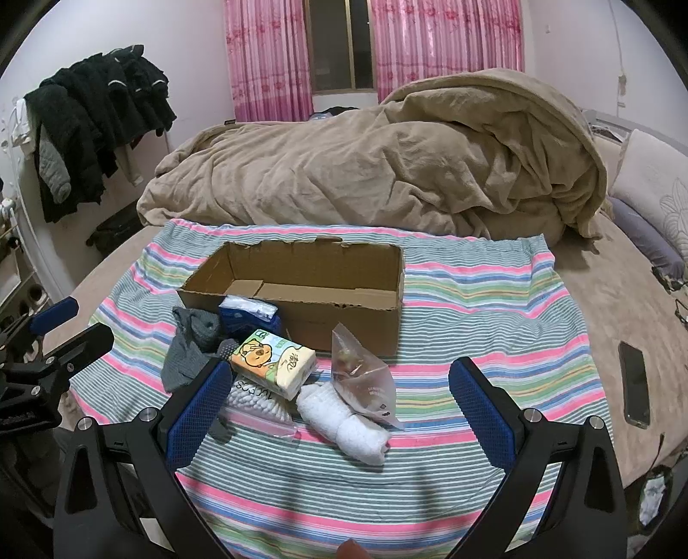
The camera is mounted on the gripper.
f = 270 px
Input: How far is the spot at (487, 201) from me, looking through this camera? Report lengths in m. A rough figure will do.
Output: 0.41
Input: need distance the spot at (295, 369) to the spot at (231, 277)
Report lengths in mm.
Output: 241
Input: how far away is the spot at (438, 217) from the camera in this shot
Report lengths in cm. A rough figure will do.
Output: 45
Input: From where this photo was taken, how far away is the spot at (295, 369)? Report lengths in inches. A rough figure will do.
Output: 8
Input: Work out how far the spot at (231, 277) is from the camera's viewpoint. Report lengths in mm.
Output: 387
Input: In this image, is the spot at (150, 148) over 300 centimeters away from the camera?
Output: nope
